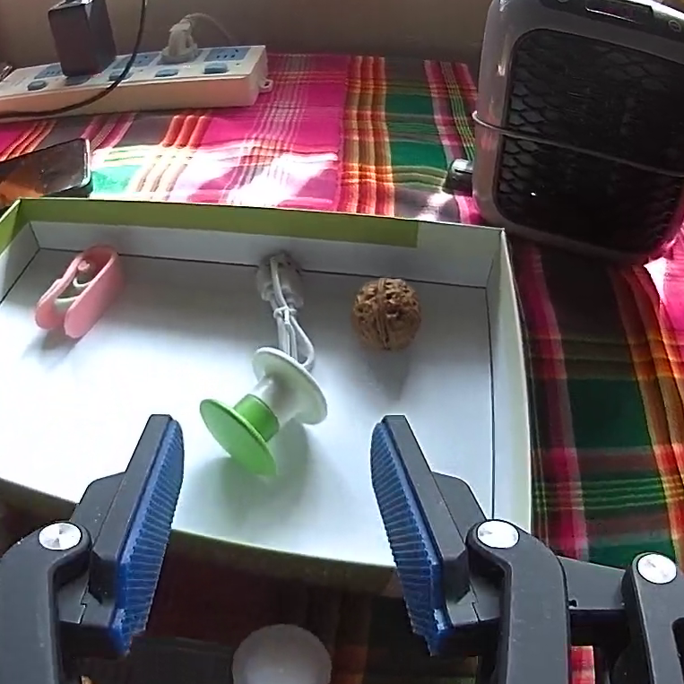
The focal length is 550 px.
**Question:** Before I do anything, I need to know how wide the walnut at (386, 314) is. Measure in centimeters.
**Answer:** 2.8 cm

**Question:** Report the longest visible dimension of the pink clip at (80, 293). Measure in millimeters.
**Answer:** 51 mm

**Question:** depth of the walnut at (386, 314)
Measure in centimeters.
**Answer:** 20.9 cm

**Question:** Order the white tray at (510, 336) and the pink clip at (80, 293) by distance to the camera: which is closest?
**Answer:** the white tray

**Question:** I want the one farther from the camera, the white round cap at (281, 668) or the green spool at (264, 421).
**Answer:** the green spool

